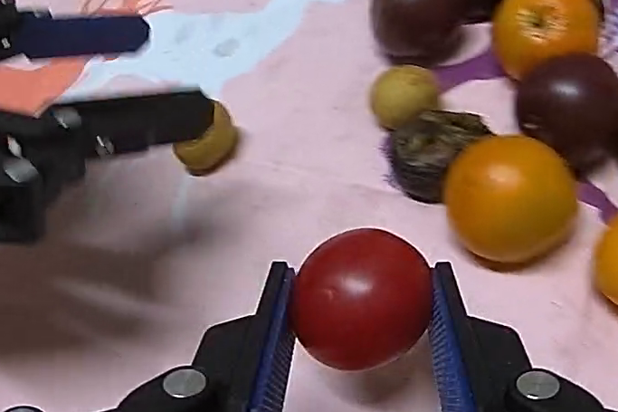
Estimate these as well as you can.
Q1. Suppose someone stood far beyond both objects, looking straight back toward the camera. Which would be farther from them, the yellow fruit at pixel (402, 91) or the red tomato at pixel (361, 292)? Format: JSON
A1. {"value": "the red tomato"}

Q2. Quick one: tapping the orange at pixel (512, 202) to move it nearer the yellow fruit at pixel (402, 91). right or left side, as seen in the image? Format: JSON
A2. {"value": "right"}

Q3. Which would be the incorrect pick if the instruction was 'take the one on the left in this view', the red tomato at pixel (361, 292) or the orange at pixel (512, 202)? Format: JSON
A3. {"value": "the orange"}

Q4. Would a student be correct in claiming the camera is closer to the yellow fruit at pixel (402, 91) than to the red tomato at pixel (361, 292)? Format: JSON
A4. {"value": "no"}

Q5. If a hook dragged the yellow fruit at pixel (402, 91) horizontally until it reached the nearer side edge of the picture, would it move left or right? Format: JSON
A5. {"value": "right"}

Q6. Reading the picture as a north-up map, is the red tomato at pixel (361, 292) further south than the yellow fruit at pixel (402, 91)? Format: JSON
A6. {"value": "yes"}

